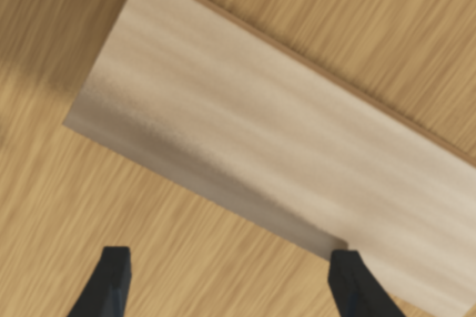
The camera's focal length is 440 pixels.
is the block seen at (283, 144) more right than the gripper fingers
yep
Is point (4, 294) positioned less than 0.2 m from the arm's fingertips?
yep
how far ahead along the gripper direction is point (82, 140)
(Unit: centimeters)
4.0 cm
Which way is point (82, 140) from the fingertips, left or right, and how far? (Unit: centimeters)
left by 5.3 cm
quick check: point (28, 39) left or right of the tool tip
left
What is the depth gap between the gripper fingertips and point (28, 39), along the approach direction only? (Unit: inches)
1.6 in
